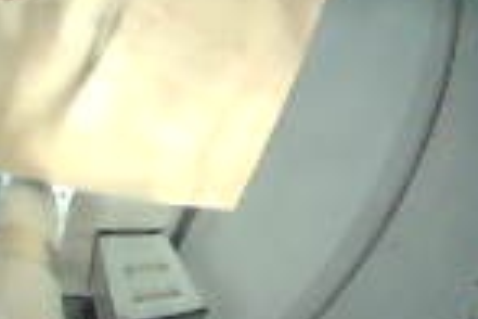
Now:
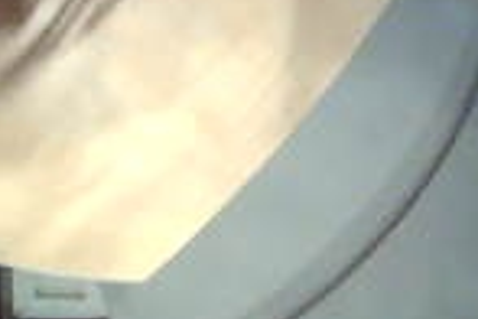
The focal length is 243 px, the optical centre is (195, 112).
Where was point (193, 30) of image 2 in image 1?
out of view
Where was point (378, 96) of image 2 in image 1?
[381, 30]
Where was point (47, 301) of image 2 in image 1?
[143, 301]
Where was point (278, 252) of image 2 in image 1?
[340, 189]
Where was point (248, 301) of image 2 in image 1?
[327, 244]
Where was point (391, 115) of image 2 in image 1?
[397, 41]
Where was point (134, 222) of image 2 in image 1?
[214, 139]
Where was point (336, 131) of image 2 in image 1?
[356, 71]
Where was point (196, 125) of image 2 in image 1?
[236, 56]
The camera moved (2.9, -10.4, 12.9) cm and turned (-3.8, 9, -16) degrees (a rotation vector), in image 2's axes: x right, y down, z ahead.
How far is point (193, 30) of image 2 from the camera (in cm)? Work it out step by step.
Match in image 1: out of view, so can't triangulate
Depth ≈ 17.3 cm
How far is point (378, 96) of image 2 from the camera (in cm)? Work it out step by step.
Match in image 1: (381, 30)
Lens distortion: too large to triangulate
Depth ≈ 60.5 cm
